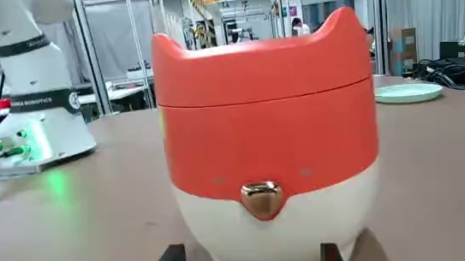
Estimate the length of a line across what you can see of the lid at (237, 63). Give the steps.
Actual span ≈ 14.5 cm
Edges: (154, 75), (367, 45)
Span in the image = √((367 − 154)² + (75 − 45)²) = 215 px
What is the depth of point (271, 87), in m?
0.196
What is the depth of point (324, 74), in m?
0.201
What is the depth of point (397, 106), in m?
0.819
